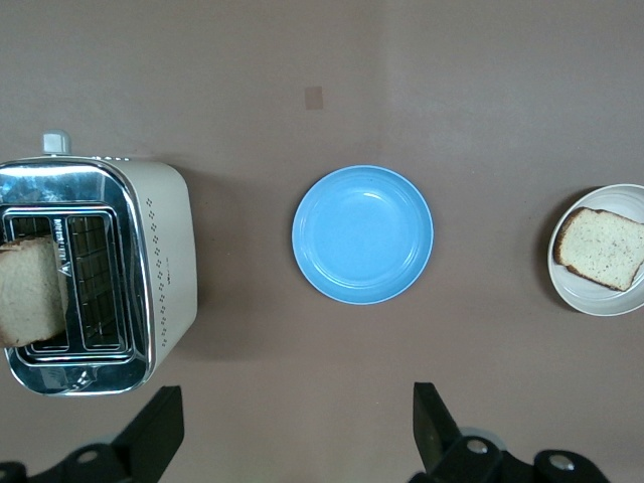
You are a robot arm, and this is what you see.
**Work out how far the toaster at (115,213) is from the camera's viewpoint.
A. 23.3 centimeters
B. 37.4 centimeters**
B

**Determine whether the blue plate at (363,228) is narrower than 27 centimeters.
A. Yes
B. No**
A

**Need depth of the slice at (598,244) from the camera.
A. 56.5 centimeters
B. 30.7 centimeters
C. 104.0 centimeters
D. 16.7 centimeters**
A

